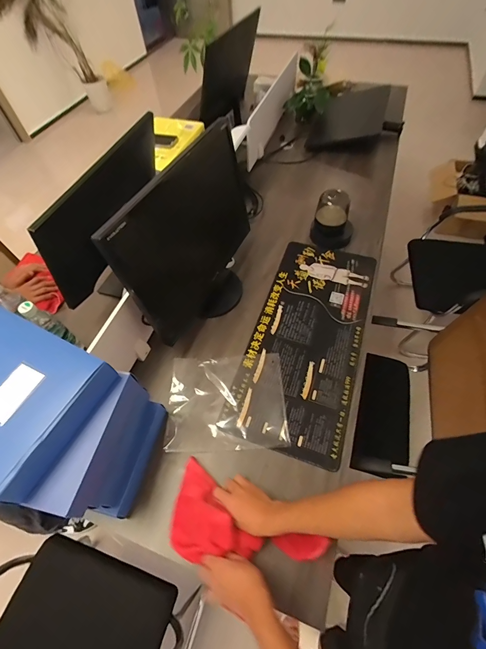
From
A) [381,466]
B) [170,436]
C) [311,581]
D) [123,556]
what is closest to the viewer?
[311,581]

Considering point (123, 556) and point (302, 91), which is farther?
point (302, 91)

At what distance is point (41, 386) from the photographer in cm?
50.4

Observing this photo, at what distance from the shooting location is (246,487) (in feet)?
2.001

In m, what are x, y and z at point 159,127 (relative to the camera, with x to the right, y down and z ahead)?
(-0.337, -0.791, 1.231)

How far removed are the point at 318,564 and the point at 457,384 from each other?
833 millimetres

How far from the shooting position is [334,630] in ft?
3.239

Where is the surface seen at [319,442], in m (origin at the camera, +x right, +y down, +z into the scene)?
(0.175, 0.269, 0.704)

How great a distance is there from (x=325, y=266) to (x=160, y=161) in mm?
683

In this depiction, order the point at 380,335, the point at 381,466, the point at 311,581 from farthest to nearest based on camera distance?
the point at 380,335, the point at 381,466, the point at 311,581

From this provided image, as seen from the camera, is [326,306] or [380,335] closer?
[326,306]

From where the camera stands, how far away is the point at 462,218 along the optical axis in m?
1.632

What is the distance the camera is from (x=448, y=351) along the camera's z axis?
1.022 meters

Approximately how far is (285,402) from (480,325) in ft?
2.129

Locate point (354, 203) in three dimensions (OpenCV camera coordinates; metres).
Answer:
(0.395, -0.428, 1.085)

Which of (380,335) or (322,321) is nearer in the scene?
(322,321)

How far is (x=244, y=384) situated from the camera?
79.1 centimetres

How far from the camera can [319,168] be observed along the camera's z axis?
1.242m

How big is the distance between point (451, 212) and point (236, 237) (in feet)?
3.329

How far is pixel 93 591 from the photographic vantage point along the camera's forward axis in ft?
2.849

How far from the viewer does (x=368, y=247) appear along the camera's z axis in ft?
3.293

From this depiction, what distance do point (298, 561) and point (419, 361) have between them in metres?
1.195

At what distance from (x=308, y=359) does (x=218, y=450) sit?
0.320 m
